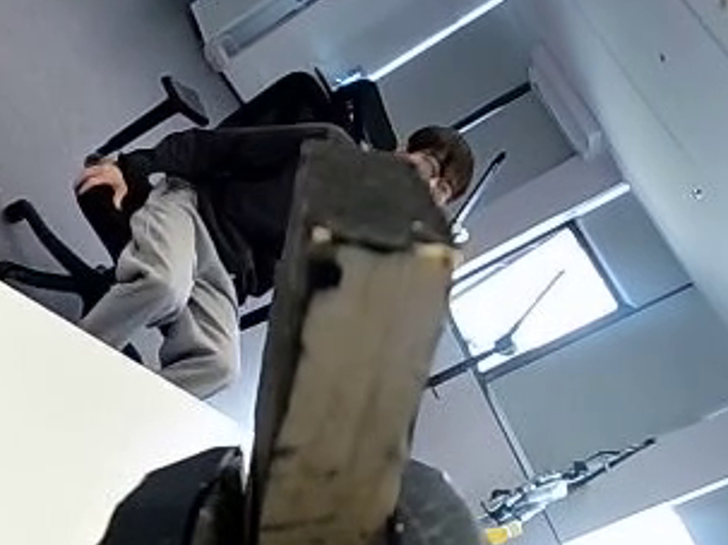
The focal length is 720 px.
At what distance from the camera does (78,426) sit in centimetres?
51.5

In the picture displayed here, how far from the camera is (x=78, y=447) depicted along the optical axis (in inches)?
19.74

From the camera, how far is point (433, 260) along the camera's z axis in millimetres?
63

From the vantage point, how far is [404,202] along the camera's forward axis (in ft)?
0.235

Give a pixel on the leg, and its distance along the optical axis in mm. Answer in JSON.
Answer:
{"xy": [337, 346], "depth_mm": 64}

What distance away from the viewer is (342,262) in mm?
62

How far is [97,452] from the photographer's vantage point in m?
0.522

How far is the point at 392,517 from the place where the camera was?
0.231ft

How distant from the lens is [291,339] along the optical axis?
6.4 cm
